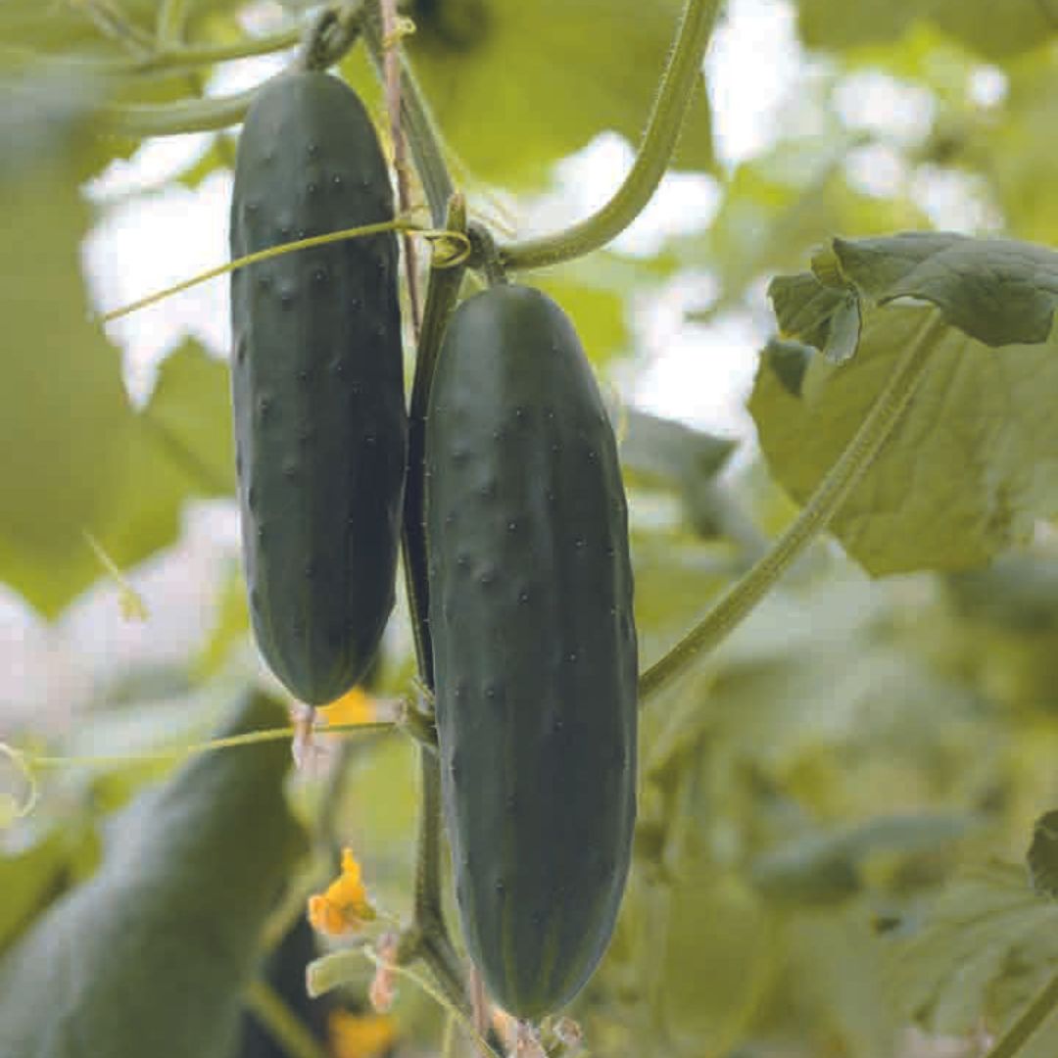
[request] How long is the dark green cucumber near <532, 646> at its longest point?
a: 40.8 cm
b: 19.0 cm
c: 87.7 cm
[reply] b
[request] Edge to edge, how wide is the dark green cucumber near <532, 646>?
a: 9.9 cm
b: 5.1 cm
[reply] b
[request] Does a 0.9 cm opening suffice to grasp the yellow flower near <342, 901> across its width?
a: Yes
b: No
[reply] b
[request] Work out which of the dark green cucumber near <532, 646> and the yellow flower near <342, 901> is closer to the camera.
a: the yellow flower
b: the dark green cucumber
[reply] b
